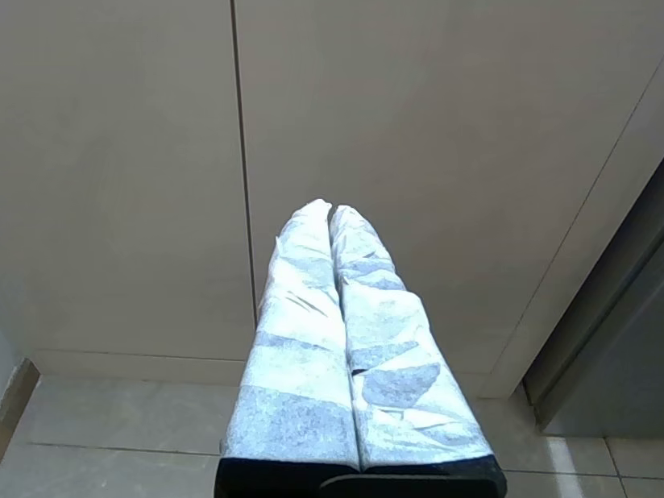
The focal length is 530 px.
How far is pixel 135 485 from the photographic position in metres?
1.024

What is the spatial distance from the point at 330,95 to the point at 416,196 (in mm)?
216

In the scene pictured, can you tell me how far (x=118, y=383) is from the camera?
116.4cm

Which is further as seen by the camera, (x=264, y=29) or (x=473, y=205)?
(x=473, y=205)

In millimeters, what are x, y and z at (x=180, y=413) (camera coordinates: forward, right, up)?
(1127, -337, -365)

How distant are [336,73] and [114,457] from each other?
2.971 feet

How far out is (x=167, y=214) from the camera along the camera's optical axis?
2.601 feet

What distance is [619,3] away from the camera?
1.962 ft

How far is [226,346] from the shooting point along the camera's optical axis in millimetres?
1082

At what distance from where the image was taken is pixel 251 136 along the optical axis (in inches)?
27.47

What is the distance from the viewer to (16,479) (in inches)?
39.70

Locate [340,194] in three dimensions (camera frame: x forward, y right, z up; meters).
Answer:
(0.768, 0.010, 0.079)

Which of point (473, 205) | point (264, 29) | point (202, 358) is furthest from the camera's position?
point (202, 358)

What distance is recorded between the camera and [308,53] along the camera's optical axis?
0.616 meters

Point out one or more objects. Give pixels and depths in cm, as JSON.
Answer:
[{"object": "tiled floor", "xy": [129, 438], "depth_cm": 108.7}, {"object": "cabinet doors", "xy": [89, 156], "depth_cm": 70.4}]

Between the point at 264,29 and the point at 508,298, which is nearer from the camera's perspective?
the point at 264,29

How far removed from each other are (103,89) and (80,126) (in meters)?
0.071

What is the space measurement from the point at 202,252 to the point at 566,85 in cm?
57.9
